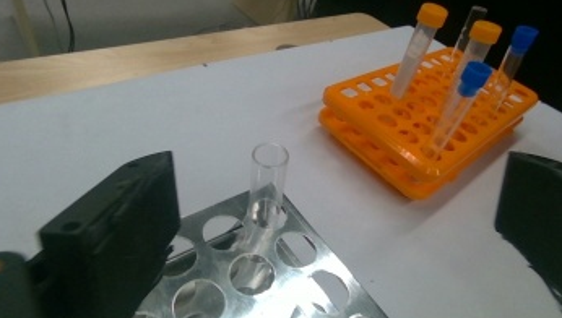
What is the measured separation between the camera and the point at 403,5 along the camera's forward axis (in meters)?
1.258

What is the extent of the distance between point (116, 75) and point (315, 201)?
0.262 m

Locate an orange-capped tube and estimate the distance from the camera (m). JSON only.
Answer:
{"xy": [416, 52], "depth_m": 0.288}

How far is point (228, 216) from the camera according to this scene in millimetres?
168

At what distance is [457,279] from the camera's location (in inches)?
9.70

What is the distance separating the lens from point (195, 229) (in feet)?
0.512

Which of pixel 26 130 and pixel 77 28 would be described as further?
pixel 77 28

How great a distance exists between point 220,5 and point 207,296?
7.451ft

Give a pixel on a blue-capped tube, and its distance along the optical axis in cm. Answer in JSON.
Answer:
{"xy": [455, 104], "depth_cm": 23.2}

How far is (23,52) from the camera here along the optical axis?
1.478 metres

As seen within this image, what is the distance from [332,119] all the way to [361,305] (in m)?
0.207

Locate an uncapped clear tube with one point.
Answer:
(267, 190)

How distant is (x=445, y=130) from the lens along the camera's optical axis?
24.7 centimetres

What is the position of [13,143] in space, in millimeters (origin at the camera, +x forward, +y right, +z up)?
(270, -197, 11)

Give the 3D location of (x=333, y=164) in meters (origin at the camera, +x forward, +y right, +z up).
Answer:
(0.312, 0.047, -0.005)

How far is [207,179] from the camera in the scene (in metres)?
0.276

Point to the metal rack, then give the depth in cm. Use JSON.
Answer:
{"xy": [314, 289], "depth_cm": 14.5}

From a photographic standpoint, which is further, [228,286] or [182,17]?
[182,17]

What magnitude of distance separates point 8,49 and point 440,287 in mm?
1812

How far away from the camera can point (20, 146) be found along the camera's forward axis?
268 mm

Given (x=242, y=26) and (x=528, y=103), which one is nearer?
(x=528, y=103)
